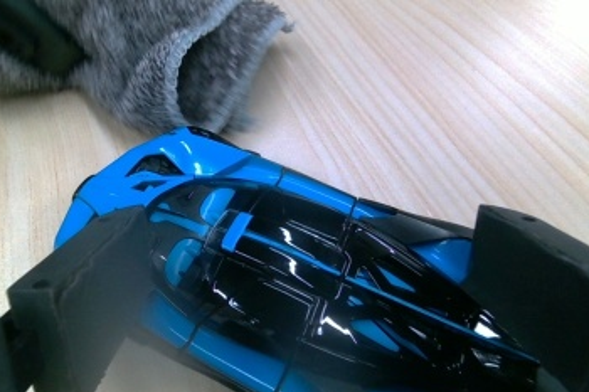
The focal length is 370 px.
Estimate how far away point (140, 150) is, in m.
0.126
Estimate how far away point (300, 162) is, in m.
0.150
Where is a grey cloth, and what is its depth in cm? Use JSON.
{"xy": [175, 51], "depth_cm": 13.0}
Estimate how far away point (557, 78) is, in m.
0.173
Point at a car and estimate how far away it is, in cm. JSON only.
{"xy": [312, 305], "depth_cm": 8.8}
